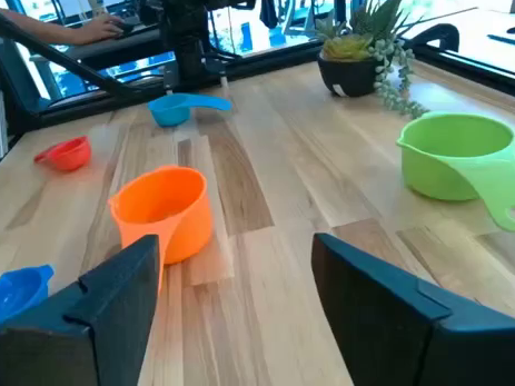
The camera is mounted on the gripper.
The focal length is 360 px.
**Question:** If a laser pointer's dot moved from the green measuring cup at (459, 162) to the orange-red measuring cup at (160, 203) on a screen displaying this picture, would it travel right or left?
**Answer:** left

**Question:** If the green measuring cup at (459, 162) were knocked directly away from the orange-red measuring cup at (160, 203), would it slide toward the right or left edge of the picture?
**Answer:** right

